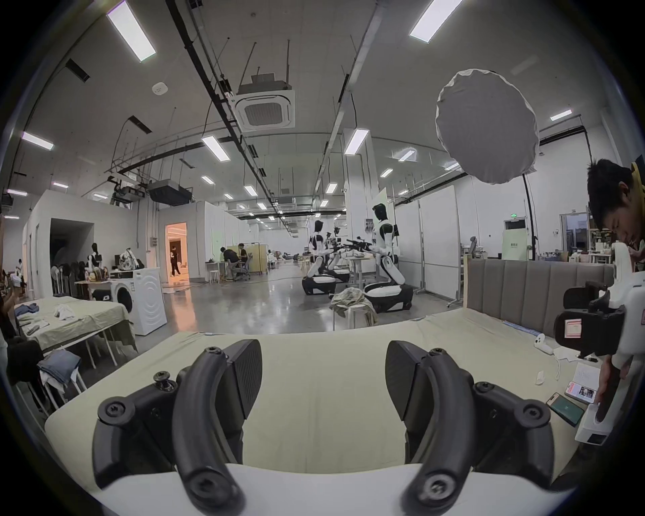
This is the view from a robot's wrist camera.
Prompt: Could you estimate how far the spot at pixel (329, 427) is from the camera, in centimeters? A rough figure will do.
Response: 37 centimeters.

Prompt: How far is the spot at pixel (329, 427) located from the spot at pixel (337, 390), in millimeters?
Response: 164 millimeters.

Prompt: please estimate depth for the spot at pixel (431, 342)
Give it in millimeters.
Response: 800 millimeters.

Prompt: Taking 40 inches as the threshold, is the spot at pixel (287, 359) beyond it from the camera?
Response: Nope.

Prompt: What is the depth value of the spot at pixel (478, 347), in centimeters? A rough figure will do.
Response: 65 centimeters.

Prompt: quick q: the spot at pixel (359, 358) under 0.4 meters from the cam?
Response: Nope.

